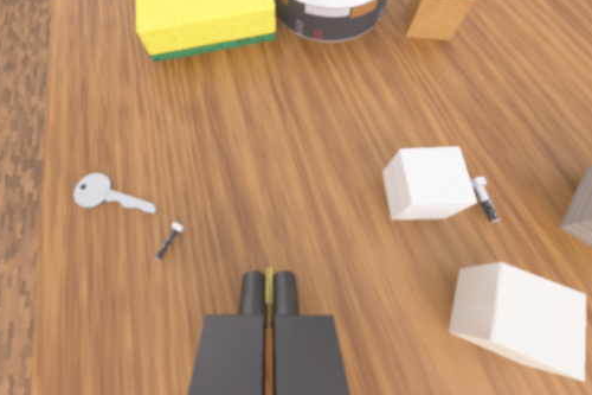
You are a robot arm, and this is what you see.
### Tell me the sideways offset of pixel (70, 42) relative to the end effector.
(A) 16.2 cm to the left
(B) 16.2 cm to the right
(A)

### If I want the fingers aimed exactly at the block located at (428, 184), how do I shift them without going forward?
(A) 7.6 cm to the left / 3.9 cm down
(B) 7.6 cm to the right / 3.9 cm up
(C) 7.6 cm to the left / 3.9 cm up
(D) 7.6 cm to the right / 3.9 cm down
(B)

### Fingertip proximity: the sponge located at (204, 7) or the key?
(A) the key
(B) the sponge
(A)

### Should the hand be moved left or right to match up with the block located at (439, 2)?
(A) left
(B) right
(B)

